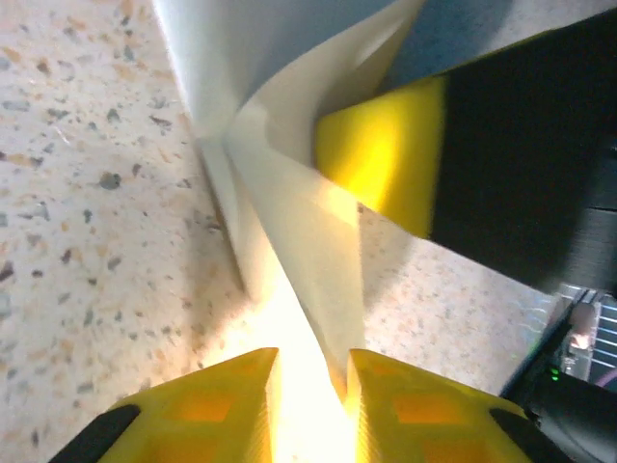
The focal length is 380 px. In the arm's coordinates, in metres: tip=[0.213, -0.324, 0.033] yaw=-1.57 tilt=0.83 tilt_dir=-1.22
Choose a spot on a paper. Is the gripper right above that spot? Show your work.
Paper: at (289, 222)
Going straight down, the gripper lands at: (265, 342)
Gap right in the picture ≈ 0.008 m
Gap up in the picture ≈ 0.033 m
Picture right, in the arm's axes = (cos(yaw), sin(yaw)) = (cos(-1.57), sin(-1.57)) = (0.001, -1.000)
Picture up, in the arm's axes = (-sin(yaw), cos(yaw)) = (1.000, 0.001)
Move = gap right × picture right + gap up × picture up = 0.008 × (0.001, -1.000) + 0.033 × (1.000, 0.001) = (0.033, -0.008) m
Target = tip + move = (0.213, -0.324) + (0.033, -0.008) = (0.246, -0.332) m
Distance to move = √(0.033² + (-0.008)²) = 0.034 m
Lined up (within 0.02 m)? 0.034 ≥ 0.02, so no
